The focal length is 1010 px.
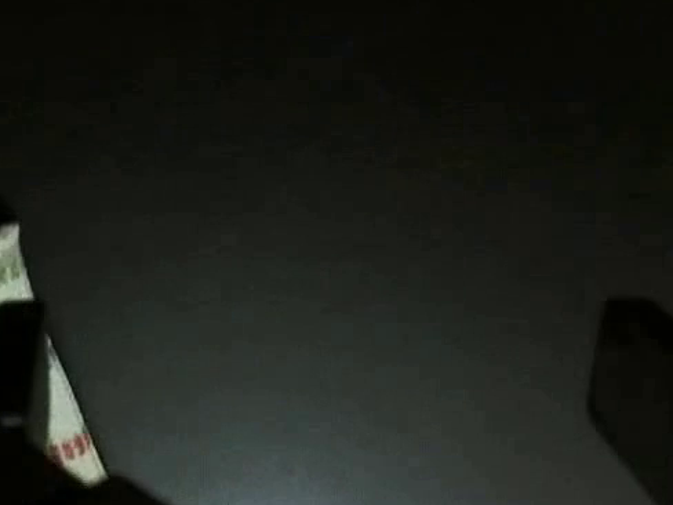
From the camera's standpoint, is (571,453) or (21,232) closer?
(21,232)

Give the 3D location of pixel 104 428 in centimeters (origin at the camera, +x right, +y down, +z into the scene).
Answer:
(-10.1, 7.7, 43.1)

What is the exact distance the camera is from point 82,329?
0.410 m

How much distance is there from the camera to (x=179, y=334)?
0.425m

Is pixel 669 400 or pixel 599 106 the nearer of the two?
pixel 669 400

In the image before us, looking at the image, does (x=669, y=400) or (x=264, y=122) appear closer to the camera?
(x=669, y=400)

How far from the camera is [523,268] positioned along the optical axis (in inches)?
18.14

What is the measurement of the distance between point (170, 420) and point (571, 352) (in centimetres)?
18.3

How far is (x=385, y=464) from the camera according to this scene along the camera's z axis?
1.584ft

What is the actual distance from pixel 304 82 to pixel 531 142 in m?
0.101

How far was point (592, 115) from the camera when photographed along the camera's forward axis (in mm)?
442

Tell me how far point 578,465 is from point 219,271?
0.208 meters

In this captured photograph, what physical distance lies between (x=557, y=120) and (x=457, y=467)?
0.551 feet

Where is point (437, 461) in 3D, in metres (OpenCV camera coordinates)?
(0.045, 0.098, 0.491)

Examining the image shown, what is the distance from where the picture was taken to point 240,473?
1.516ft

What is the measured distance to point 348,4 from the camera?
1.294 ft

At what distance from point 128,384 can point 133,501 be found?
13.47 inches

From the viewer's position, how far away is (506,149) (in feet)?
1.434

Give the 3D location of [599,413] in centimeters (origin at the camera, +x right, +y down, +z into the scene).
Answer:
(4.1, 2.6, 17.3)

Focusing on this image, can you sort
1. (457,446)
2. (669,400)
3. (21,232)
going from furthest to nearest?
(457,446) → (21,232) → (669,400)

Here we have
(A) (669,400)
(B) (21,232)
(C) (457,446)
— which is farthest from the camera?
(C) (457,446)

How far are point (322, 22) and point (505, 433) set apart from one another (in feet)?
0.708

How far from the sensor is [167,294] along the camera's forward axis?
416 millimetres
